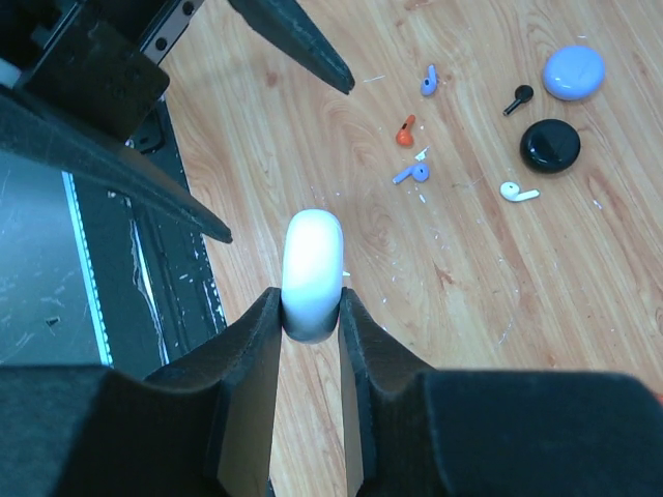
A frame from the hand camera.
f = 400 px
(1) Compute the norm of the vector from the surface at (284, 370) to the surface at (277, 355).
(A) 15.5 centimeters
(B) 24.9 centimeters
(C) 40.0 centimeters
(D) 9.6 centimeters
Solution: B
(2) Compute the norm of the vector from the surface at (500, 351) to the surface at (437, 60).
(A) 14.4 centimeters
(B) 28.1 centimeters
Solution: B
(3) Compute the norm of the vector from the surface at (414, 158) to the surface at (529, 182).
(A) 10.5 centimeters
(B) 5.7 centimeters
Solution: A
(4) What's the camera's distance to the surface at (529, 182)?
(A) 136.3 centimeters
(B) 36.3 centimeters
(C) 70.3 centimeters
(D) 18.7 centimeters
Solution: B
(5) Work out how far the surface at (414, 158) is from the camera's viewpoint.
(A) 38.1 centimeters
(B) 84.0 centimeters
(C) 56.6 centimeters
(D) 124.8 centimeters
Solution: A
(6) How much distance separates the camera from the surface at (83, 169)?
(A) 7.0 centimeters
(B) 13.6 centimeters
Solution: B
